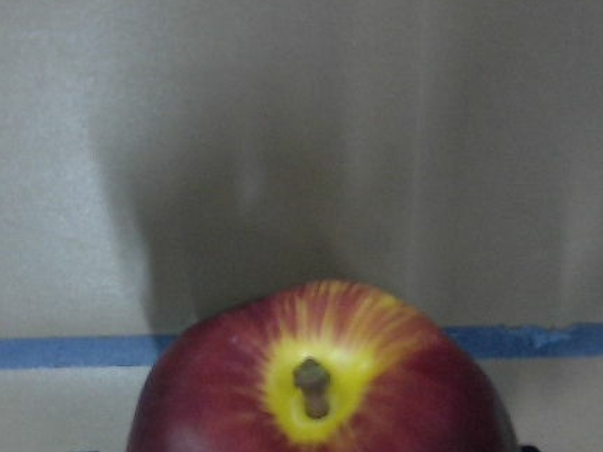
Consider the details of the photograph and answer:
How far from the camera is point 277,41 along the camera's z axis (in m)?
0.126

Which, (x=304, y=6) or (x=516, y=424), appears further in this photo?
(x=516, y=424)

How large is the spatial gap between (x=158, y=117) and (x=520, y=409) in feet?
0.379

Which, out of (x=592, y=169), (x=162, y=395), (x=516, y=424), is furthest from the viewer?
(x=516, y=424)

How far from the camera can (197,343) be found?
0.410ft

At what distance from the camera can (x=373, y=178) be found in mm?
140

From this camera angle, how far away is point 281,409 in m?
0.112

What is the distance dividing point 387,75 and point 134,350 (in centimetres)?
9.0

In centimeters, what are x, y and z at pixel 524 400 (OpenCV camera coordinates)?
(5.6, 4.4, 16.9)

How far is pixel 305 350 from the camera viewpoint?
119 mm

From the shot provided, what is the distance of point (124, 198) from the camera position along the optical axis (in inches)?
5.58

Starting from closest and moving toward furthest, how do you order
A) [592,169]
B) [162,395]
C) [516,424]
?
[162,395]
[592,169]
[516,424]

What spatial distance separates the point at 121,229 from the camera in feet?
0.477

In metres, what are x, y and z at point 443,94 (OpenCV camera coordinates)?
(0.028, -0.026, 0.132)

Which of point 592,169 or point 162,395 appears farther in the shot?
point 592,169

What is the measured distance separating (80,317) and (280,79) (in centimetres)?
7.7

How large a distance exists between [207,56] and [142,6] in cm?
1.5

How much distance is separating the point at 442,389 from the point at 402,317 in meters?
0.016

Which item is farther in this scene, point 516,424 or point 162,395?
point 516,424

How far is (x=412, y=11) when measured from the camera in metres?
0.124

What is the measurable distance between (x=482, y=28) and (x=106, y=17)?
72 mm

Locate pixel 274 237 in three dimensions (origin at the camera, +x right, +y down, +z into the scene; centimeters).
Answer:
(-0.6, 0.3, 14.6)

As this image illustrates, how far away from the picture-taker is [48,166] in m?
0.138
